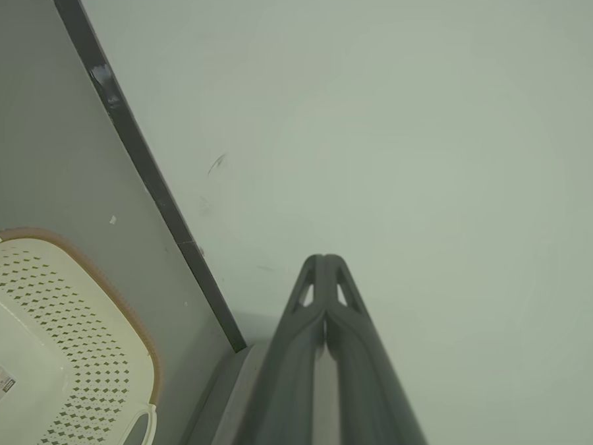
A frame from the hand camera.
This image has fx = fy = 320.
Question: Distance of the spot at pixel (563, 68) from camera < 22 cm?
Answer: no

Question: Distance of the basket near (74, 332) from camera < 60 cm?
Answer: yes

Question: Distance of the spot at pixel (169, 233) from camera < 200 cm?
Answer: yes

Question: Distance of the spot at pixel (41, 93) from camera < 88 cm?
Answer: yes

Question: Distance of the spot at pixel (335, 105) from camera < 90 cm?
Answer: yes

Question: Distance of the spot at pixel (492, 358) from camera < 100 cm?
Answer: yes

